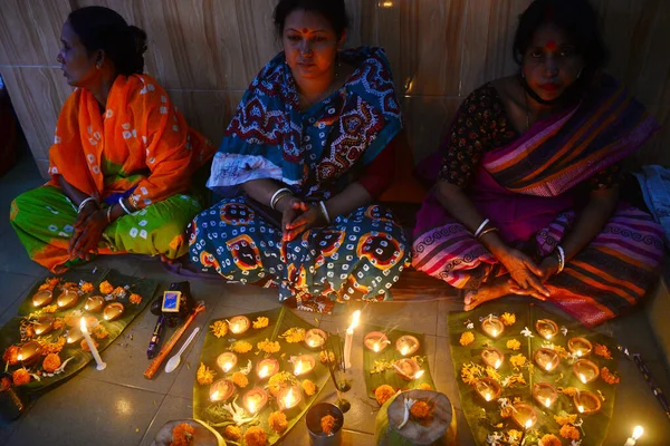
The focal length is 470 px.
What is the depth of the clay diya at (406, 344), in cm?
227.1
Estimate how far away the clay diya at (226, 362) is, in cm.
223.8
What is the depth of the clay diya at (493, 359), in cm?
217.4
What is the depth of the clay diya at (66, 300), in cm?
265.2
